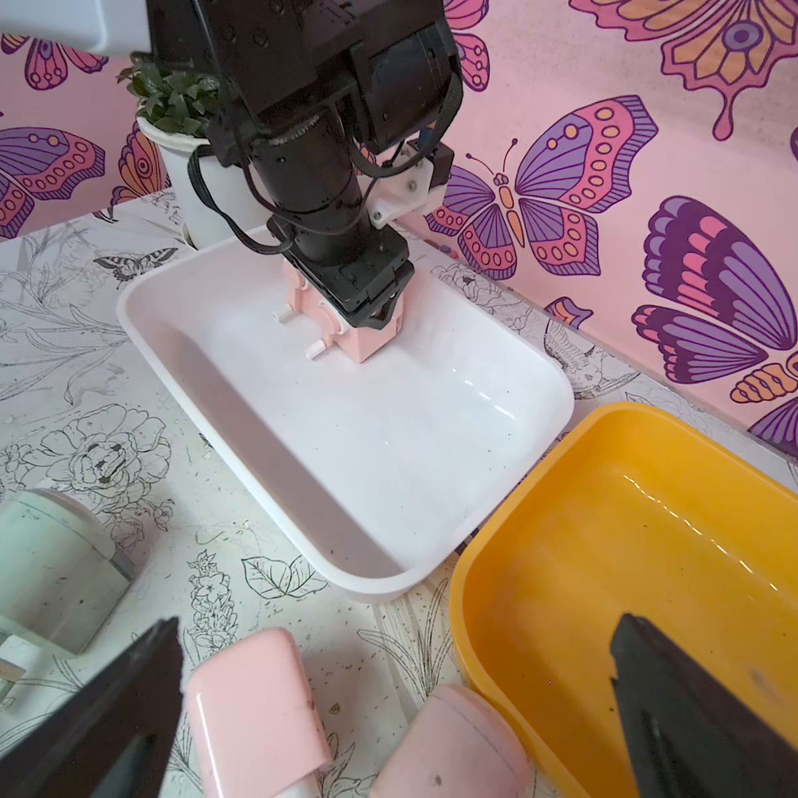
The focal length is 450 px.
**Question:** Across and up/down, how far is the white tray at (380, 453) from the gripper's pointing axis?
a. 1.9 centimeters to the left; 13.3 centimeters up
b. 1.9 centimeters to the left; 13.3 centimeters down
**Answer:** b

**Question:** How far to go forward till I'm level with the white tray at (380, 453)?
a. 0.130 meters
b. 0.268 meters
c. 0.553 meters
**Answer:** b

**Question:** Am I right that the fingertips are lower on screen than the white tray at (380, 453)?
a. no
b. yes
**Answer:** b

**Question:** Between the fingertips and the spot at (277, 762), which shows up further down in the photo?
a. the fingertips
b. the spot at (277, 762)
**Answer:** b

